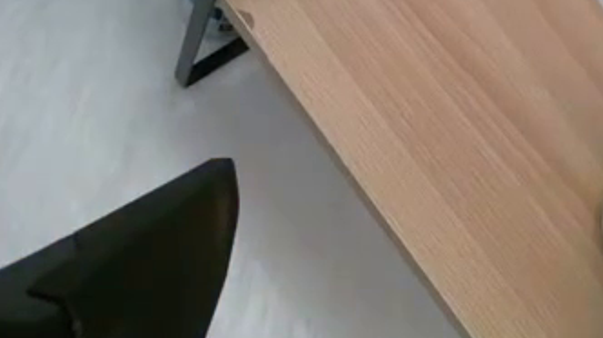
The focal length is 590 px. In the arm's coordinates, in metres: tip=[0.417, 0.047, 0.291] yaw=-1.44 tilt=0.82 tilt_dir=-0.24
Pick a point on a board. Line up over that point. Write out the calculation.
Board: at (458, 75)
Spot straight below the gripper: (223, 290)
Gap right in the picture ≈ 0.088 m
Gap up in the picture ≈ 0.098 m
Picture right, in the arm's axes = (cos(yaw), sin(yaw)) = (cos(-1.44), sin(-1.44)) = (0.130, -0.991)
Picture up, in the arm's axes = (-sin(yaw), cos(yaw)) = (0.991, 0.130)
Move = gap right × picture right + gap up × picture up = 0.088 × (0.130, -0.991) + 0.098 × (0.991, 0.130) = (0.109, -0.074) m
New position = tip + move = (0.417, 0.047) + (0.109, -0.074) = (0.526, -0.027) m
Distance to move = √(0.109² + (-0.074)²) = 0.132 m
Lined up before moving (within 0.02 m)? 0.132 ≥ 0.02, so no
